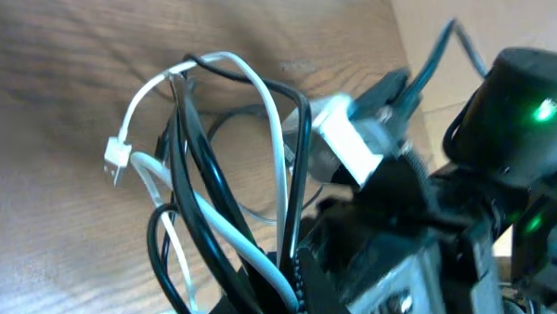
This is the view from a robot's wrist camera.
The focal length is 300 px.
depth of the small white clip plug at [117, 158]
261 mm.
depth of the spot at pixel [141, 95]
285 mm.
depth of the spot at pixel [83, 95]
254 mm.
depth of the spot at pixel [507, 212]
179 mm.
depth of the spot at pixel [79, 134]
247 mm.
depth of the spot at pixel [266, 38]
433 mm.
Which sits in front relative to the camera, the spot at pixel [540, 264] or the spot at pixel [472, 238]?
The spot at pixel [472, 238].
